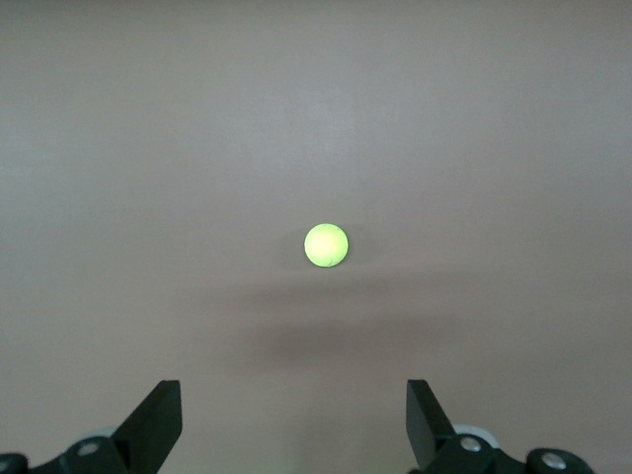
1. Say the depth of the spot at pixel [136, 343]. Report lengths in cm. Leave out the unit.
61
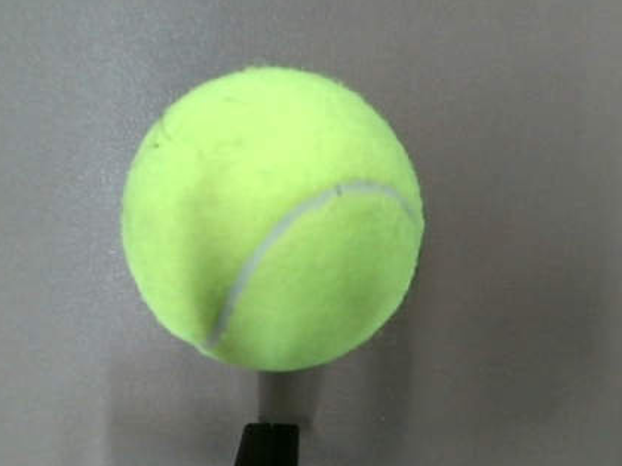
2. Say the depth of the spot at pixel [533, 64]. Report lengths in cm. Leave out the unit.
13
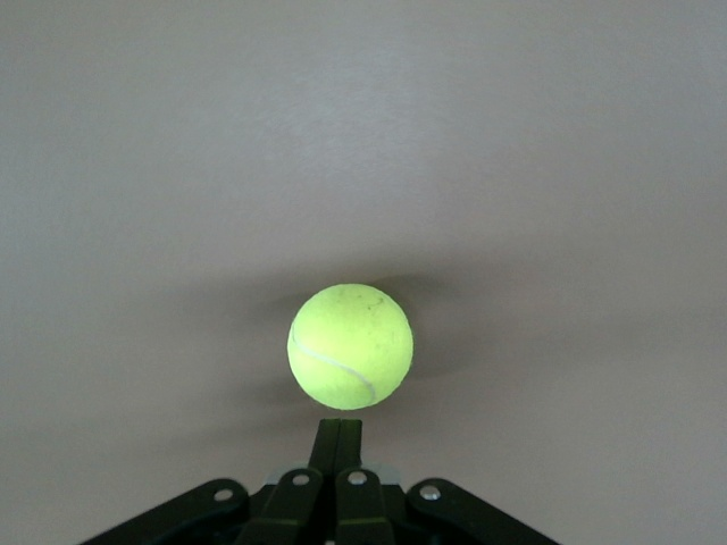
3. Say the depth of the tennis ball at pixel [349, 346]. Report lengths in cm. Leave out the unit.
18
